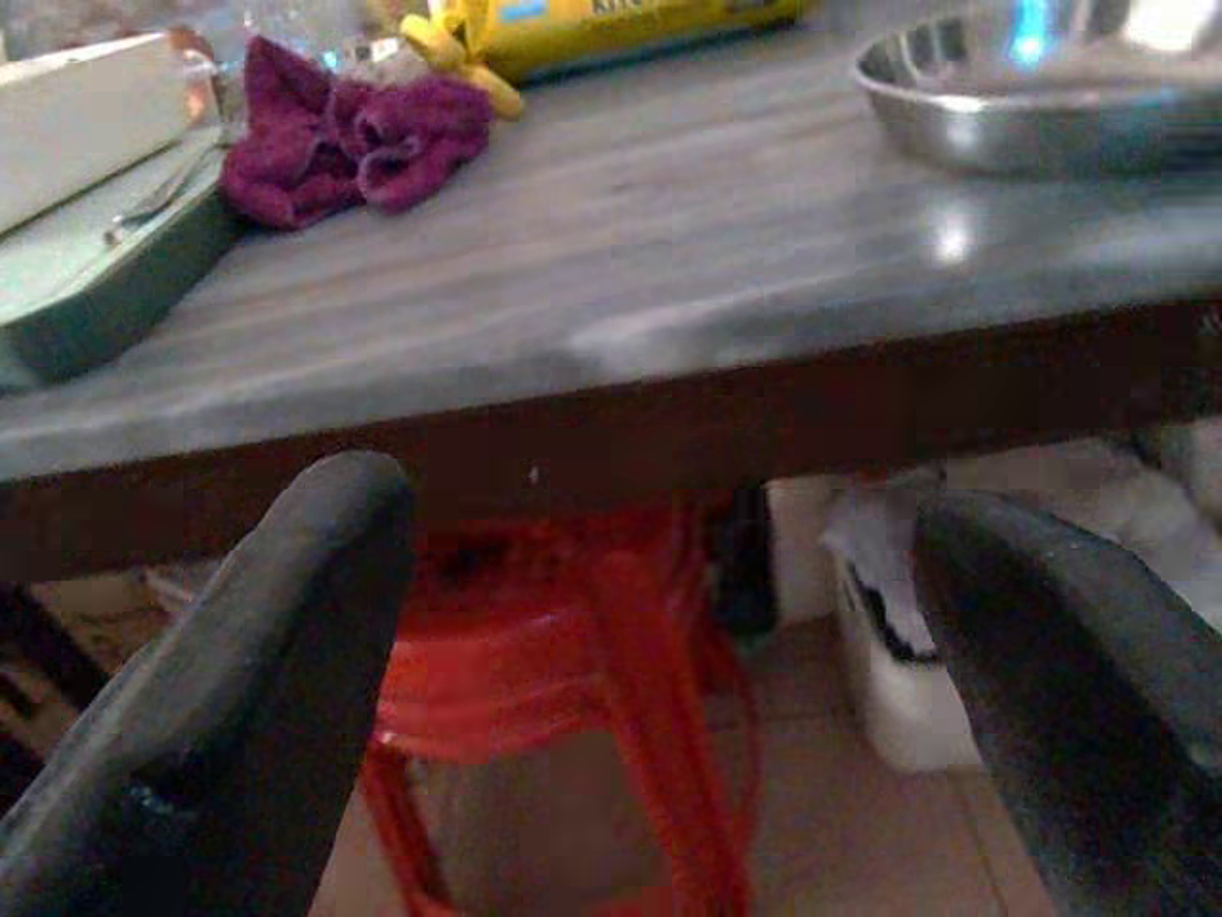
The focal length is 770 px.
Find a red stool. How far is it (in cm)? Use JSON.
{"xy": [545, 631], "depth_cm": 47.5}
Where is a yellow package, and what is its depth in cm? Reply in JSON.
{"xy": [524, 39], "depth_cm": 44.3}
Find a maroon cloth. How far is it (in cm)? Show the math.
Position in the image: (333, 144)
Opposite edges: (251, 129), (451, 171)
Apparent span = sqrt((451 - 251)**2 + (171 - 129)**2) = 204 px
True span ~ 9.7 cm
Distance = focal length * true span / apparent span = 770 * 9.7 / 204 = 36.6 cm
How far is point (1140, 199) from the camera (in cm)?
21.6
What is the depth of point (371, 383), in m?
0.221
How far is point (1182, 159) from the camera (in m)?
0.211
